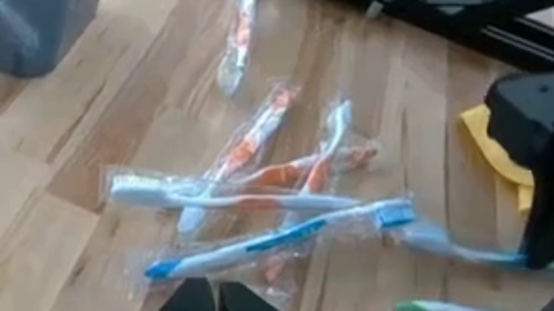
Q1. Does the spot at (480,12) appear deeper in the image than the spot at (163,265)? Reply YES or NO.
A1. YES

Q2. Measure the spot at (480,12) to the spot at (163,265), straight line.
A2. 44.5 cm

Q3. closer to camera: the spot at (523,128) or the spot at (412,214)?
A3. the spot at (523,128)

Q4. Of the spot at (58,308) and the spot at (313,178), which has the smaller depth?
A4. the spot at (58,308)

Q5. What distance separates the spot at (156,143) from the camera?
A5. 41.3 cm

